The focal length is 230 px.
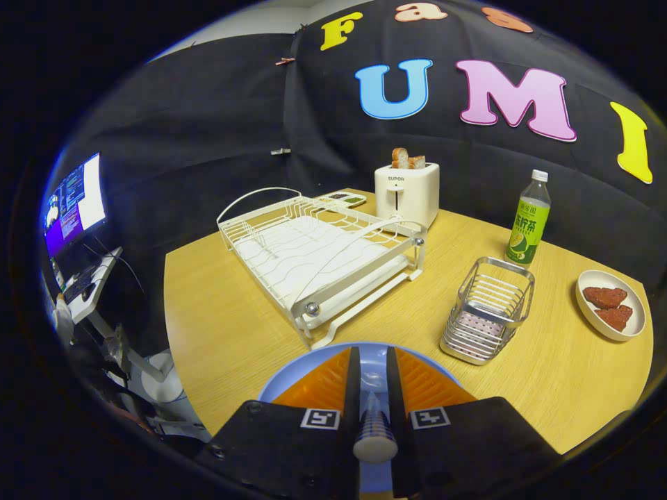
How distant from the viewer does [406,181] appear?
0.424 m

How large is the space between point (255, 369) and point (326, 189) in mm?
972

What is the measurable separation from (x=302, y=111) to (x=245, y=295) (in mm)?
1013

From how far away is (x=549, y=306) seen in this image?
227 millimetres

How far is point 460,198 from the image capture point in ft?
2.023

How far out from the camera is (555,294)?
0.797 ft

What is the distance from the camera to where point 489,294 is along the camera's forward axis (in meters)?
0.289

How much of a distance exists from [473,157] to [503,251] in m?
0.351

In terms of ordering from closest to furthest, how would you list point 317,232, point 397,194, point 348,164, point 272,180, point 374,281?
point 374,281 < point 397,194 < point 317,232 < point 348,164 < point 272,180

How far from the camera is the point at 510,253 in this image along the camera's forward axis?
1.108 ft

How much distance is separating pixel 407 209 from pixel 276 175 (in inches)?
32.56

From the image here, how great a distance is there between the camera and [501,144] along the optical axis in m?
0.440

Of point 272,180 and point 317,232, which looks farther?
point 272,180

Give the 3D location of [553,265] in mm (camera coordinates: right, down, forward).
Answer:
(453, 32, 307)

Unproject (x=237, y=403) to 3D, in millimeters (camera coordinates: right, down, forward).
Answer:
(-131, 205, 195)

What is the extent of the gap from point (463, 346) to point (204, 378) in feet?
1.115

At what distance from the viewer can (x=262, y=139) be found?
3.088ft

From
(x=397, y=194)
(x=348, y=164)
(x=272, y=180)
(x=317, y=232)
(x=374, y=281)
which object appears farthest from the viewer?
(x=272, y=180)

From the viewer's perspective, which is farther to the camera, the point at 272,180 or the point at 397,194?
the point at 272,180

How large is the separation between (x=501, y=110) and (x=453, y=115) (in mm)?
158

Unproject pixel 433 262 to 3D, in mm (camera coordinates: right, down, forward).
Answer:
(191, 26, 405)

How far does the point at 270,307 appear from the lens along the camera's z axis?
1.159 ft

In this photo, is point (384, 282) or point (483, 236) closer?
point (384, 282)
